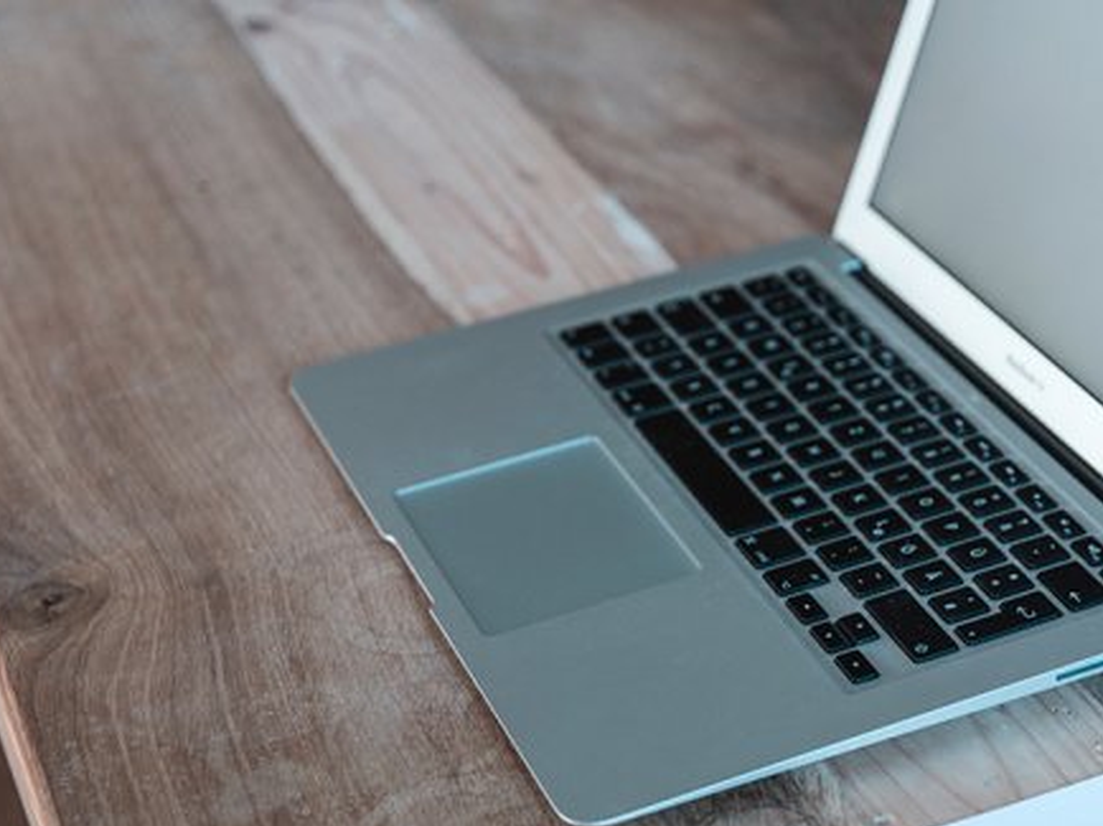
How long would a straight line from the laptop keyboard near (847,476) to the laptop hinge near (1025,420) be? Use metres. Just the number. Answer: 0.08
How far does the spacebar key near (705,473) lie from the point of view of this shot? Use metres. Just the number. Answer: 1.32
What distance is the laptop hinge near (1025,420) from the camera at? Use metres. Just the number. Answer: 1.33
